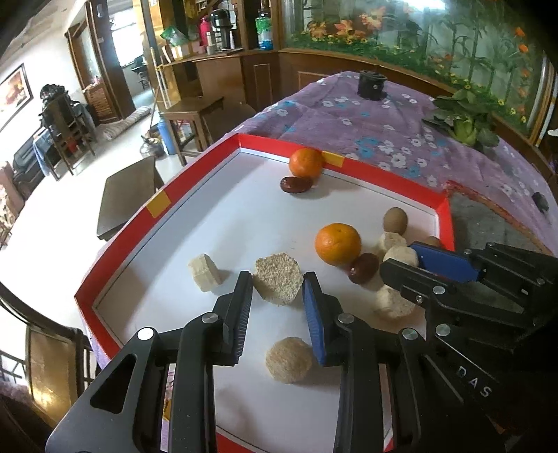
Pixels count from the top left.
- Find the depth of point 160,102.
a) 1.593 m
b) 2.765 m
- a
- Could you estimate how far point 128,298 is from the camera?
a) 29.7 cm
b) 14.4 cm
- b
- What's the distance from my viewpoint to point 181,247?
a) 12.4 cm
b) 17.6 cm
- b
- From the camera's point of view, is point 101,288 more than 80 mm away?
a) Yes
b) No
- a
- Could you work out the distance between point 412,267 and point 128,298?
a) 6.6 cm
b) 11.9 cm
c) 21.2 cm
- c
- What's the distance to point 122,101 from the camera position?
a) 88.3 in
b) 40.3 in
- a
